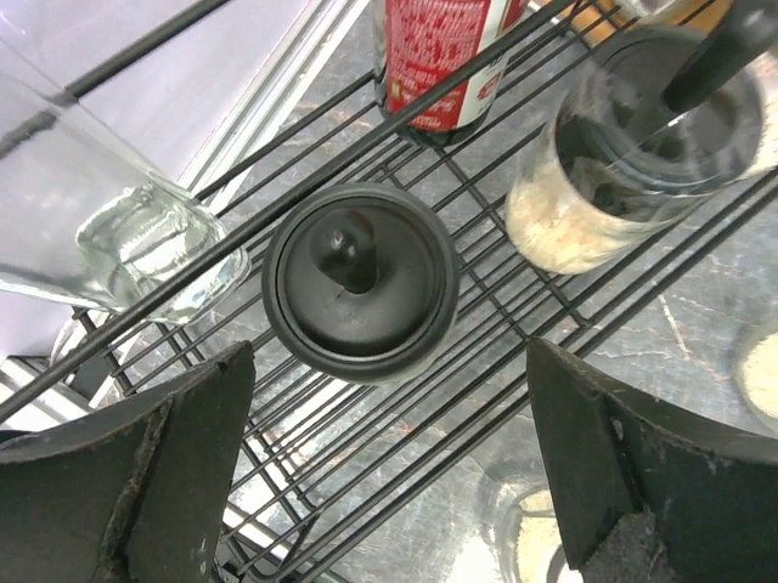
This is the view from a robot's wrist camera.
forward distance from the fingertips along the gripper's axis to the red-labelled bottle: 10.2 centimeters
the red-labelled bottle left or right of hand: right
